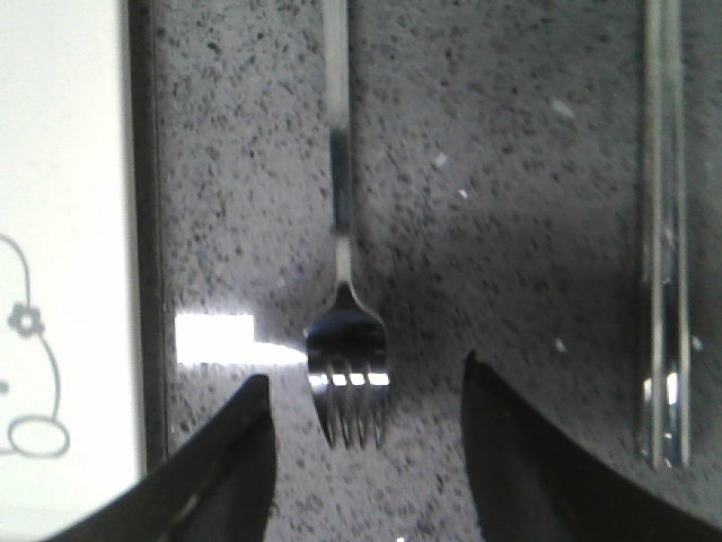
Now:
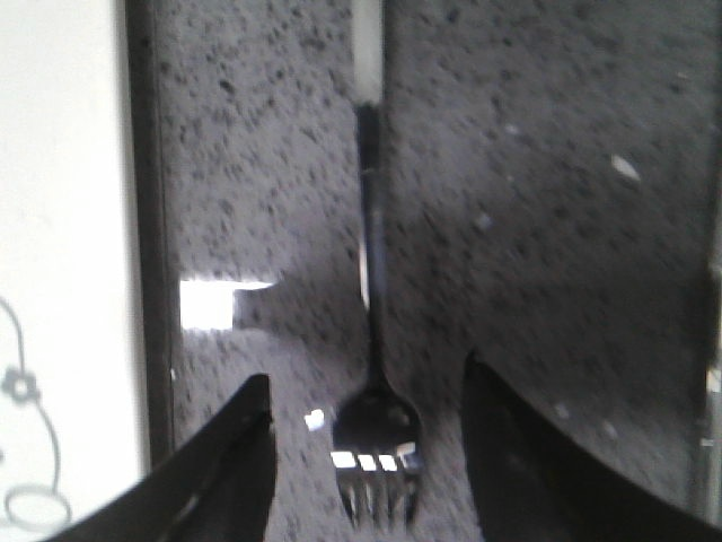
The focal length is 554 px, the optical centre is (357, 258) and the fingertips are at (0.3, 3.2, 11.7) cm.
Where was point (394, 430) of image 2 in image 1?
[362, 341]
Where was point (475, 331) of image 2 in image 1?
[435, 259]
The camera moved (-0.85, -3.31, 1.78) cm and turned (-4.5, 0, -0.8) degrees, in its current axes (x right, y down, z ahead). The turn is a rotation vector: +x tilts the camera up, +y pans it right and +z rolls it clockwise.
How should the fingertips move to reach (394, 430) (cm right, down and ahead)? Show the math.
Match in image 1: (362, 341)
Lens distortion: small
Without the rotation = (362, 341) rotated by (4.5, 0, 0.8) degrees = (361, 297)
Disparity in y = 297 - 430 = -133 px
Pixels from centre = 297 - 258 = 39 px
Depth = (focal length · move down - pixels from centre · move ahead) / disparity = (554 · (-3.31) - 39 · 1.78) / (-133) = (-1833.74 - 69.42) / (-133) = -1903.16 / (-133) = 14.3 cm
Right of the camera = (x - centre x) · depth / focal length = (394 - 357) · 14.3 / 554 = 1.0 cm
Down from the camera = (y - centre y) · depth / focal length = (430 - 258) · 14.3 / 554 = 4.4 cm
From the fingertips = (right, down, depth) - fingertips = (1.0, 4.4, 14.3) - (0.3, 3.2, 11.7) = (0.7, 1.2, 2.6) cm
Between the fingers? no
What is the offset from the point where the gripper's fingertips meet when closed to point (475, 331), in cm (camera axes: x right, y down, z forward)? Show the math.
Match in image 1: (435, 259)
Lens distortion: small
Without the rotation = (435, 259) rotated by (4.5, 0, 0.8) degrees = (436, 217)
Disparity in y = 217 - 331 = -114 px
Pixels from centre = 217 - 258 = -41 px
Depth = (focal length · move down - pixels from centre · move ahead) / disparity = (554 · (-3.31) - (-41) · 1.78) / (-114) = (-1833.74 - (-72.98)) / (-114) = -1760.76 / (-114) = 15.4 cm
Right of the camera = (x - centre x) · depth / focal length = (475 - 357) · 15.4 / 554 = 3.3 cm
Down from the camera = (y - centre y) · depth / focal length = (331 - 258) · 15.4 / 554 = 2.0 cm
From the fingertips = (right, down, depth) - fingertips = (3.3, 2.0, 15.4) - (0.3, 3.2, 11.7) = (3.0, -1.2, 3.7) cm
Between the fingers? no
